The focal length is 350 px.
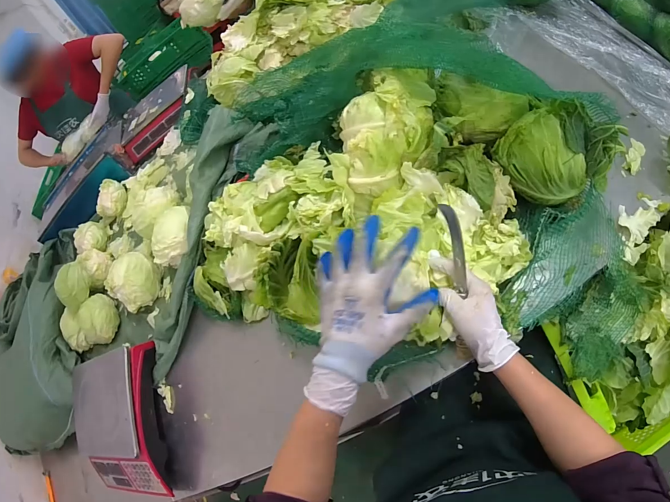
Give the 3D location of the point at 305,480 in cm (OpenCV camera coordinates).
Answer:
(-4.3, 24.8, 31.6)

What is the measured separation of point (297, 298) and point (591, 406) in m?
0.506

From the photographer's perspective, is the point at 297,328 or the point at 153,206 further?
the point at 153,206

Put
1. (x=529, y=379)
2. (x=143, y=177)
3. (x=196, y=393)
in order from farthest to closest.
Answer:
1. (x=143, y=177)
2. (x=196, y=393)
3. (x=529, y=379)

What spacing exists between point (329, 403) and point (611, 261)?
0.403 meters

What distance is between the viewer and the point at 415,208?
0.520 metres

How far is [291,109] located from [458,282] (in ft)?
1.555

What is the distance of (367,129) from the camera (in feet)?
1.625

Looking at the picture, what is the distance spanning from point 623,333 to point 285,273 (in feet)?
1.747

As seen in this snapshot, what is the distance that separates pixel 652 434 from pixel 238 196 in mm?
887

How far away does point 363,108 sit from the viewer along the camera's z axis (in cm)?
49.9

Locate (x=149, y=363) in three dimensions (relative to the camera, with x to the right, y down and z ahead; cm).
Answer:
(-40.7, 23.0, 63.6)

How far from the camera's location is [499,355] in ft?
1.133

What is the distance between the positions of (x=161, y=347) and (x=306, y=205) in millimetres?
432

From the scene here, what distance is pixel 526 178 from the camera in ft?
1.379

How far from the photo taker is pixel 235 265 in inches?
22.86

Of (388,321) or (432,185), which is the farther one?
(432,185)

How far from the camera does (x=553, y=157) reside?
14.81 inches

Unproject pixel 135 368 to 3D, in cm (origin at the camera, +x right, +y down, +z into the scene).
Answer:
(-41.8, 22.9, 59.2)

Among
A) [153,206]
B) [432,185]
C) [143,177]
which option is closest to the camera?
[432,185]

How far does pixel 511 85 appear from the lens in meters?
0.385

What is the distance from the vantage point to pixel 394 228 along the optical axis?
466 mm

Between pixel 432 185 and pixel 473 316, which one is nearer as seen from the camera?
pixel 473 316
